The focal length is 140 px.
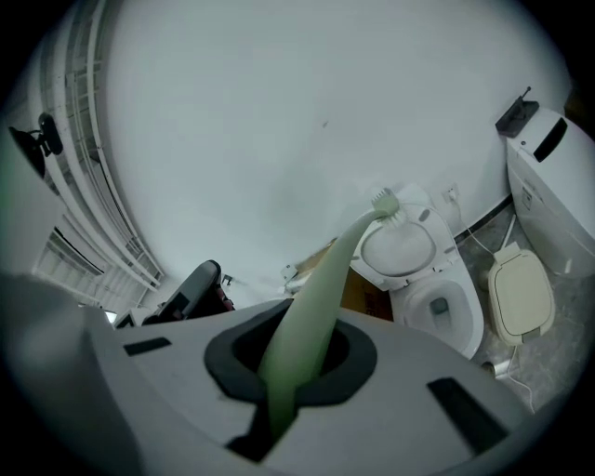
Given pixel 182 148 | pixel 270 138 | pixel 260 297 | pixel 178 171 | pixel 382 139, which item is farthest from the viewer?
pixel 260 297

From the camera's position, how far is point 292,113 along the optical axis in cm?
37.8

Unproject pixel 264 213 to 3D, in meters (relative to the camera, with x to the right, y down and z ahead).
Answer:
(-0.173, -0.109, 0.716)

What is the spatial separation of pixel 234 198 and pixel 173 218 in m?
0.742

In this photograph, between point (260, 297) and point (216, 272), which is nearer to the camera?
point (216, 272)

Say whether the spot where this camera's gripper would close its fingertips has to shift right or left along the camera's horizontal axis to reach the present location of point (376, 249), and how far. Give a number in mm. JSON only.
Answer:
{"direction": "right", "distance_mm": 279}

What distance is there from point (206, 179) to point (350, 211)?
0.730 metres

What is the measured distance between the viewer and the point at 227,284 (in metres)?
1.562

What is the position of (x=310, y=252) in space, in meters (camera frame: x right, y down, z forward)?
(0.082, 0.113, 0.861)

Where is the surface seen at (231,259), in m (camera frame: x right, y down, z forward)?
(-0.589, 0.227, 1.161)

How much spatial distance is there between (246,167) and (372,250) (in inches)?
23.39

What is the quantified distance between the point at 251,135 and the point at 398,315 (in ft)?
3.140

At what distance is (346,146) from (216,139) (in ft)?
1.696

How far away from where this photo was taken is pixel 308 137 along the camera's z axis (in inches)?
16.76

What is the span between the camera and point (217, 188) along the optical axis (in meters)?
0.654

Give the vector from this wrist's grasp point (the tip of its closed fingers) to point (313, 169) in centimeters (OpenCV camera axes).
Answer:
(6.9, -30.0, 40.2)

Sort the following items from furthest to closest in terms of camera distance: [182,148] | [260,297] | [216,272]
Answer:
1. [260,297]
2. [182,148]
3. [216,272]

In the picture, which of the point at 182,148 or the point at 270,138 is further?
the point at 182,148

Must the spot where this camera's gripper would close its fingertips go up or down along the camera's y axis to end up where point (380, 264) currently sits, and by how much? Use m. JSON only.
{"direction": "down", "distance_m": 0.062}

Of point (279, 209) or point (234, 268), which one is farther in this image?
point (234, 268)

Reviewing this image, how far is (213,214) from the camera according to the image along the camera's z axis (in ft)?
2.617

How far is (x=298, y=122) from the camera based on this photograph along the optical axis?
395mm

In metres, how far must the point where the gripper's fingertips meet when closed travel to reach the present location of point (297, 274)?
0.857

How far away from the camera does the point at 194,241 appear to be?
3.507 ft

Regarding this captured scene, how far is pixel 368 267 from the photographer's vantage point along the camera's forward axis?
49.7cm

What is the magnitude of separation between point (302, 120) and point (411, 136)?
0.370m

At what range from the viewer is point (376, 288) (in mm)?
697
